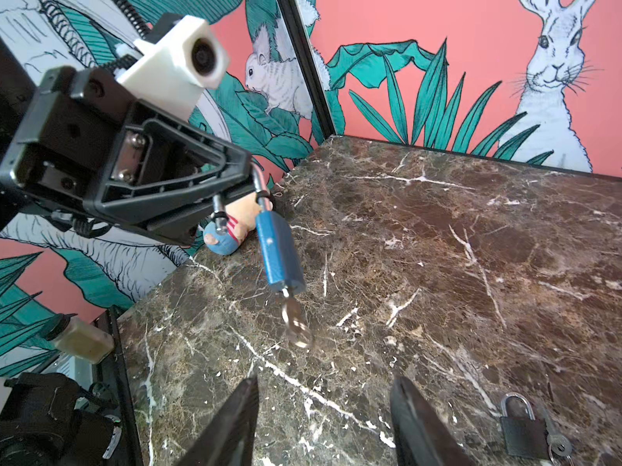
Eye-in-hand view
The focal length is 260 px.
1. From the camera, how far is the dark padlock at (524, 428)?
22.6 centimeters.
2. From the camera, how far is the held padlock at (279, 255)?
11.8 centimeters.
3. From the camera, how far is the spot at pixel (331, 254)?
47.5 centimeters.
